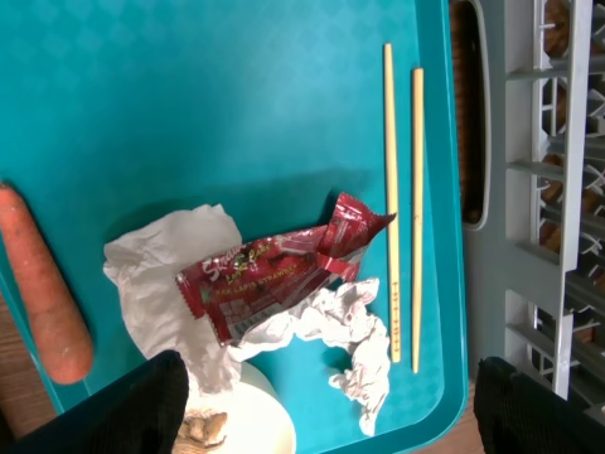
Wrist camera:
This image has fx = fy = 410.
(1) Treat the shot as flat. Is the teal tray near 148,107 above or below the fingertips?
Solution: The teal tray near 148,107 appears above the fingertips in the shot.
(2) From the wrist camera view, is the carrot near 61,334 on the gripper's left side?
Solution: yes
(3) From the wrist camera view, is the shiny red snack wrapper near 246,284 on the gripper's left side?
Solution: yes
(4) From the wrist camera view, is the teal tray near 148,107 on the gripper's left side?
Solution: yes
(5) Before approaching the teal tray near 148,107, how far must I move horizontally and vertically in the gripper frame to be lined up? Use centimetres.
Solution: To line the gripper up with the teal tray near 148,107 in its own frame, it should move 11.1 cm left and 2.9 cm up.
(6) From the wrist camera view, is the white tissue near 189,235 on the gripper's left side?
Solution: yes
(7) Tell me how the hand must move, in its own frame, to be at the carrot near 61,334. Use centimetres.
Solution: Measured from the fingertips in gripper coordinates, the carrot near 61,334 lies 16.6 cm left, 9.6 cm down and 12.3 cm forward.
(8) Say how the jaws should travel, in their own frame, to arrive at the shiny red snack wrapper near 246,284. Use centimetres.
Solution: You'd move 5.3 cm left, 7.1 cm down and 14.2 cm forward.
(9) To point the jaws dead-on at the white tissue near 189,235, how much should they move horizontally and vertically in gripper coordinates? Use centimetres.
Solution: The in-plane displacement from the gripper axis to the white tissue near 189,235 amounts to 9.0 cm left and 4.6 cm down.
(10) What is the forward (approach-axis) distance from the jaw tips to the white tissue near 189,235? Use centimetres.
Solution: That'd be 15.9 cm.
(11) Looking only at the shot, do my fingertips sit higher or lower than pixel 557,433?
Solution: In the shot, the fingertips appear higher than pixel 557,433.
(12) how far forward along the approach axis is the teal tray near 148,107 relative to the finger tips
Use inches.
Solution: Still 7.1 in.
